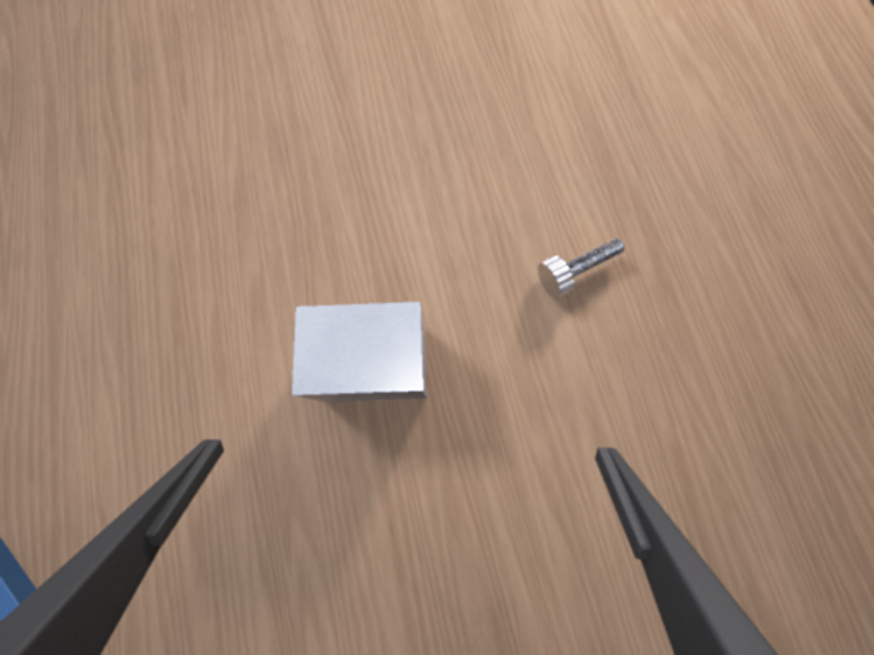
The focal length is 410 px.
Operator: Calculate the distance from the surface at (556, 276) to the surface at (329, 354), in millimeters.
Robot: Around 103 millimeters
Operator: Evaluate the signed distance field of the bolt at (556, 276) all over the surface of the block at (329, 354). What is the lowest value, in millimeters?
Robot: Around 61 millimeters
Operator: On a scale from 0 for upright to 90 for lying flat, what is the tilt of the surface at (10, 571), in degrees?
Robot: Around 0 degrees
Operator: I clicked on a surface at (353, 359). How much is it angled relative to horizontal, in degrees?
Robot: Around 0 degrees
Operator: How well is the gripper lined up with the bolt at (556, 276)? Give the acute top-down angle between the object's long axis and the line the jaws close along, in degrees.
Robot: Around 28 degrees
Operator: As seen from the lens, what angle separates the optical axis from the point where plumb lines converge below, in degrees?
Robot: Around 14 degrees
